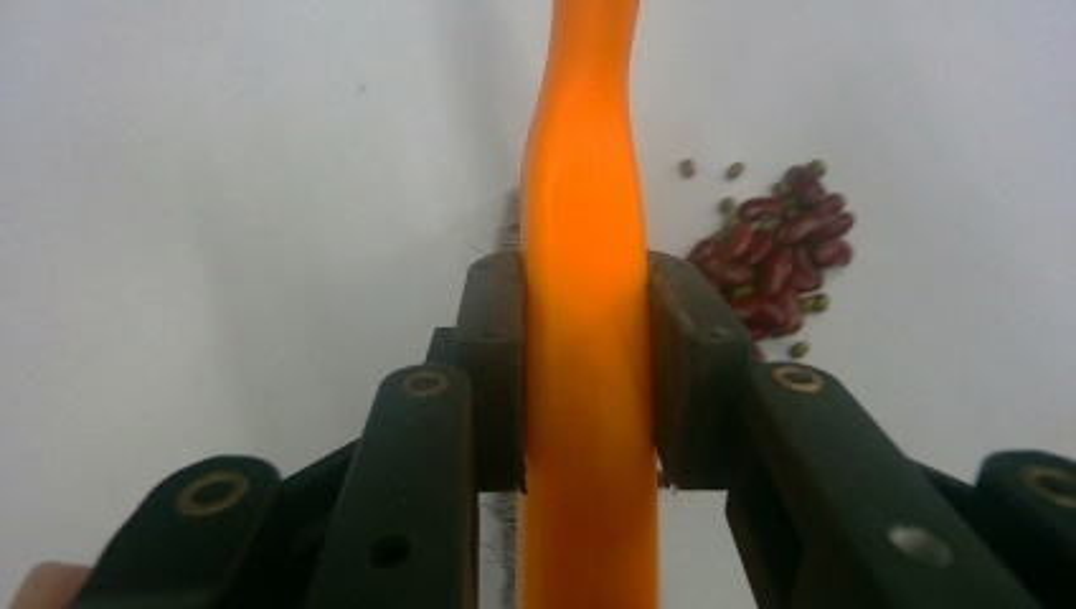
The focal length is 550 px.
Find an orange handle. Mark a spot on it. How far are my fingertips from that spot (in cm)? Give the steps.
Where the fingertips would meet: at (580, 336), depth ≈ 11.2 cm
Orange handle: at (587, 506), depth ≈ 8.4 cm
Forward = object depth - fingertip depth = 8.4 - 11.2 = -2.8 cm
Right of the fingertips ≈ -0.1 cm
Down from the fingertips ≈ 2.4 cm
Straight-line distance = √(forward² + right² + down²) = √((-2.8)² + (-0.1)² + 2.4²) = 3.7 cm
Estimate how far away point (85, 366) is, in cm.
16.0
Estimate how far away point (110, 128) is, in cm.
17.5
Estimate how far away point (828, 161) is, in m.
0.17
